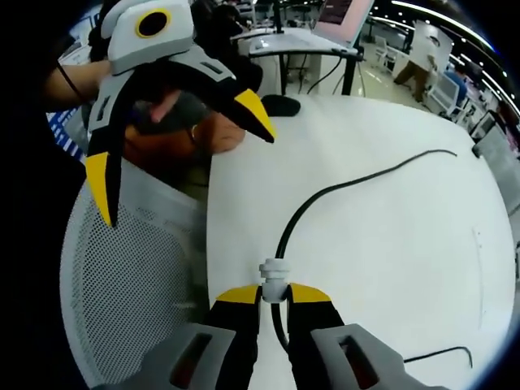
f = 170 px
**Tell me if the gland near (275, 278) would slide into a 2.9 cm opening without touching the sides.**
Yes.

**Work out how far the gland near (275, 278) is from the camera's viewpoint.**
About 11.0 cm.

